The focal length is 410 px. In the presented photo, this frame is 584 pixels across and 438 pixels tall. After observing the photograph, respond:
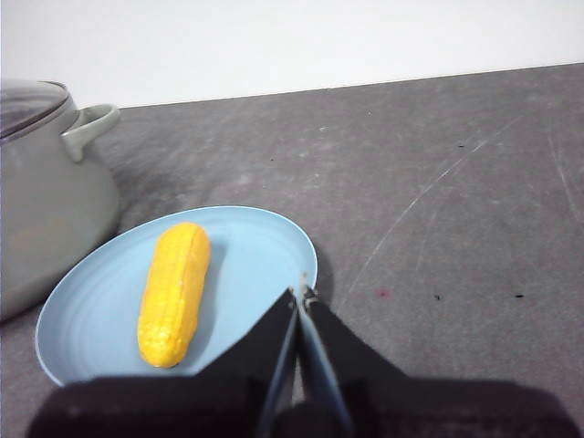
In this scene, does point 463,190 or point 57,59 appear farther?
point 57,59

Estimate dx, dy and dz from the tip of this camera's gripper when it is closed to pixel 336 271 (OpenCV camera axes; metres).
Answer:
(0.030, 0.017, 0.194)

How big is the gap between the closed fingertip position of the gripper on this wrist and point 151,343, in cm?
15.5

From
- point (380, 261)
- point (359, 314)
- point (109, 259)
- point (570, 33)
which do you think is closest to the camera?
point (359, 314)

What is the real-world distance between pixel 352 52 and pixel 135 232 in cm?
50.8

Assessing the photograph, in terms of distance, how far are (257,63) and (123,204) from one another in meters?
0.396

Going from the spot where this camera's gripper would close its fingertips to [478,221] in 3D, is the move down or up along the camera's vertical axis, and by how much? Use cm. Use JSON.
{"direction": "up", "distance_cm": 2.3}

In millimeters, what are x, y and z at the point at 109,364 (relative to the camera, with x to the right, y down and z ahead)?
(-124, 96, 271)

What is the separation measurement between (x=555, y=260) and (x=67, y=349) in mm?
349

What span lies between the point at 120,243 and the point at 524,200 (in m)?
0.361

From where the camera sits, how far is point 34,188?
30.2 cm

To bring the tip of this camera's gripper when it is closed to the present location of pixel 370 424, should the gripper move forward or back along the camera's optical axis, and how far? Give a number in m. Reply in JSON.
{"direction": "back", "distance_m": 0.077}

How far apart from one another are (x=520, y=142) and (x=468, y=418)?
0.485 meters

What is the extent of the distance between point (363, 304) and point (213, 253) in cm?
14.3

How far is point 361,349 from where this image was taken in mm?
90

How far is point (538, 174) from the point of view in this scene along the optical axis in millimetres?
405

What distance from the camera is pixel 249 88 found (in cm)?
77.0

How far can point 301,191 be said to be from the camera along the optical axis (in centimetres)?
44.5

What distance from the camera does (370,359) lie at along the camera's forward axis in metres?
0.086

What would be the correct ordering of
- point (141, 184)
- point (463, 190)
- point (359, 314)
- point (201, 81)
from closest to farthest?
point (359, 314) < point (463, 190) < point (141, 184) < point (201, 81)

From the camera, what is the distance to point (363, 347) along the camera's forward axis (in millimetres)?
91

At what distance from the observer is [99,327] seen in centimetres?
30.2

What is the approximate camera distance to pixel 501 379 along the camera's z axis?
232 millimetres

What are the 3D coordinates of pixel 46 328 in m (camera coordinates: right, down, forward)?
(-0.174, 0.076, 0.285)

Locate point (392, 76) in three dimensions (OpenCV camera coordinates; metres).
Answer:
(0.163, -0.247, 0.721)

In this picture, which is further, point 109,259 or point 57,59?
point 57,59

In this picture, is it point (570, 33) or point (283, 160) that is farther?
point (570, 33)
